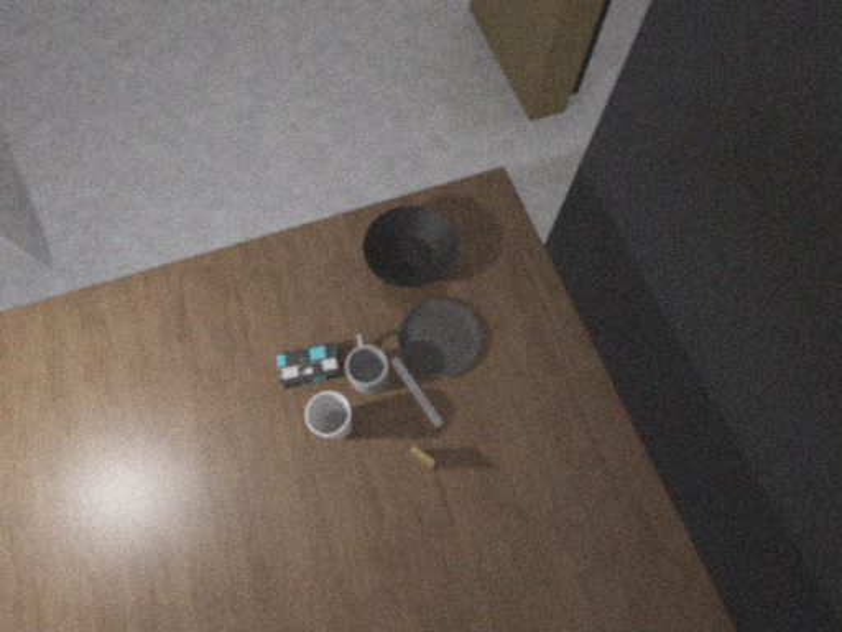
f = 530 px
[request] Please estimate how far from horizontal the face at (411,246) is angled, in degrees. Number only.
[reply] 1
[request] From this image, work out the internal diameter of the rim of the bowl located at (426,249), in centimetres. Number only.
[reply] 19
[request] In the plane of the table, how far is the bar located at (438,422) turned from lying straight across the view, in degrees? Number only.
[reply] 56
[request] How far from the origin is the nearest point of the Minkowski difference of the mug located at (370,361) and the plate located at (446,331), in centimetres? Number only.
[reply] 4
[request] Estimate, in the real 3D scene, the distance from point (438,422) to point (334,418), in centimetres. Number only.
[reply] 19
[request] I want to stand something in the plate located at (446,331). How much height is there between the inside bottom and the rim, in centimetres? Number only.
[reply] 1
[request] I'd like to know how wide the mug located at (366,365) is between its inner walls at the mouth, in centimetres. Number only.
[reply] 7
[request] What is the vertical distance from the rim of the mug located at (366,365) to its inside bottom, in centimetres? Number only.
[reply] 6
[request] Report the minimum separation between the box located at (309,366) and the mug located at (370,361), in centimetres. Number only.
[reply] 2
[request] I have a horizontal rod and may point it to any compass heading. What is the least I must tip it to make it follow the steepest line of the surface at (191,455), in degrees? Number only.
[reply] 0
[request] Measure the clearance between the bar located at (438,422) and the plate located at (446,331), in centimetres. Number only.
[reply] 1
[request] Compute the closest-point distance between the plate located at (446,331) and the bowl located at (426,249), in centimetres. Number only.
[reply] 4
